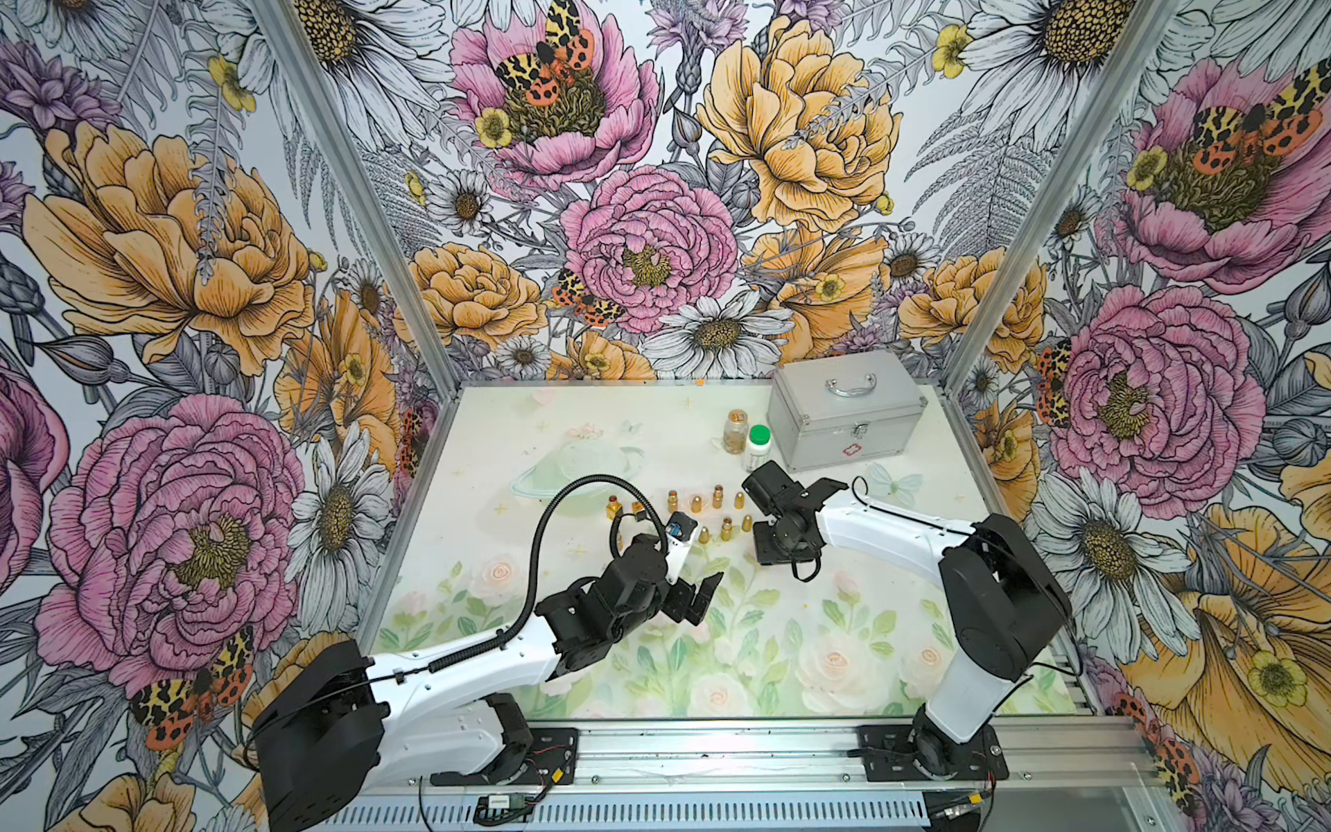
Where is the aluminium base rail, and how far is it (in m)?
(647, 780), 0.739 m
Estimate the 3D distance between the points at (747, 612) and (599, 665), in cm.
25.9
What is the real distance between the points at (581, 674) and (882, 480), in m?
0.677
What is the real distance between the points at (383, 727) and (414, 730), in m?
0.135
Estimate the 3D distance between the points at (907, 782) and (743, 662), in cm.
27.1
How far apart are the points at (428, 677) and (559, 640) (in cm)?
13.6
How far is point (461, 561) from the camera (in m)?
0.950
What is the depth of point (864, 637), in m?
0.871
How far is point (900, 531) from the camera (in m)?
0.560
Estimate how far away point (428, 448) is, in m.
1.184
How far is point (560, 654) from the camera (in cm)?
56.0
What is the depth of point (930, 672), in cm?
84.0
